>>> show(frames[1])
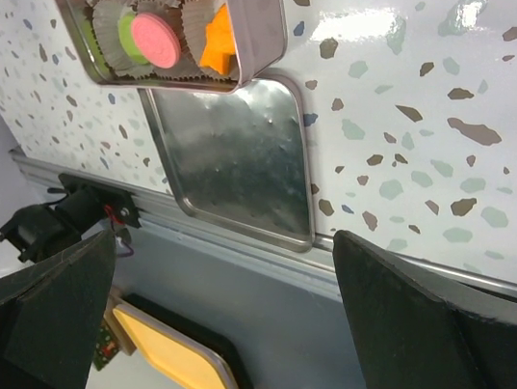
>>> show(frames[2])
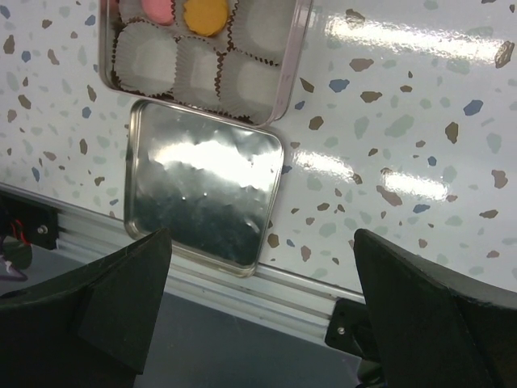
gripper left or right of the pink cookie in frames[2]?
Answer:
right
